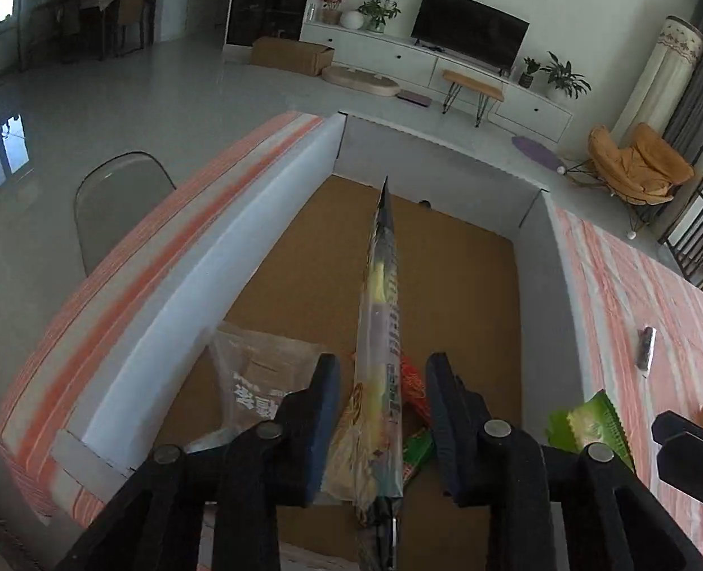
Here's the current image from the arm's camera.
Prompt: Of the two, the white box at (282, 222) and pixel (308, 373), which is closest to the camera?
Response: pixel (308, 373)

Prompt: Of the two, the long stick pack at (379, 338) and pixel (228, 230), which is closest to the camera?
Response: long stick pack at (379, 338)

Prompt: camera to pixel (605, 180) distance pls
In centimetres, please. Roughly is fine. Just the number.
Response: 166

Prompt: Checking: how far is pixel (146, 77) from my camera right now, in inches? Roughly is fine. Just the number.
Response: 83

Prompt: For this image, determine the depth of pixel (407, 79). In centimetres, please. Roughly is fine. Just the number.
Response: 243

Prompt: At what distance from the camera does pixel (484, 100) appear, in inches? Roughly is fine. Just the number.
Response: 91

